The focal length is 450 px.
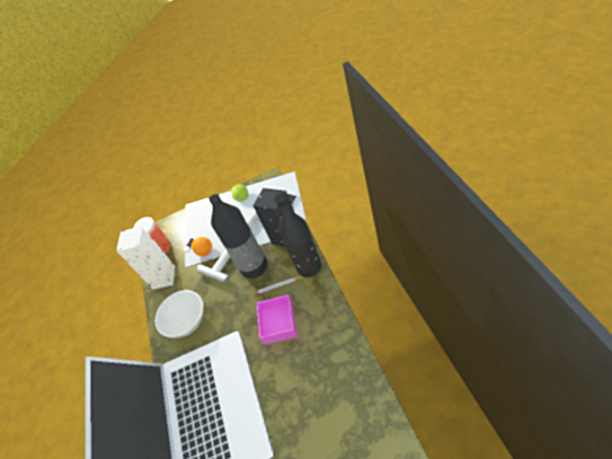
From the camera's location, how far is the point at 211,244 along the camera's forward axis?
4.587 feet

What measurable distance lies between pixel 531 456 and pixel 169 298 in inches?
45.55

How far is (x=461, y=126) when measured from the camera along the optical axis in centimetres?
260.3

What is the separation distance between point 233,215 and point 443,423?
1.146 m

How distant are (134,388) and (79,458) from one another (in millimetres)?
1152

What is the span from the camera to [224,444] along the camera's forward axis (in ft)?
3.394

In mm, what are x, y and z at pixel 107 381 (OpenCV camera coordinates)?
(-473, 363, 1062)

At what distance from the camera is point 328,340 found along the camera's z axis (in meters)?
1.148

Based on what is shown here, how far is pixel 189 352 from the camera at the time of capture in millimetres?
1207

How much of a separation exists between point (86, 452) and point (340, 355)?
1.945ft

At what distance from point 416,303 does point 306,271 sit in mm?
857

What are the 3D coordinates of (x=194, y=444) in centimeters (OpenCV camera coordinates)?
(-26.1, 50.3, 105.0)

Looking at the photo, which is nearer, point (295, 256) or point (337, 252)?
point (295, 256)

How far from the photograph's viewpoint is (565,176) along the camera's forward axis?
2221mm

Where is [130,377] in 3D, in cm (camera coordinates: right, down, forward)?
(-43.8, 36.8, 110.9)

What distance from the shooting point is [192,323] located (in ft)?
4.172

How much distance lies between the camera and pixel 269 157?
2.846 meters

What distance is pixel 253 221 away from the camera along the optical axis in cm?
143.9

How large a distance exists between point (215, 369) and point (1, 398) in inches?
67.61
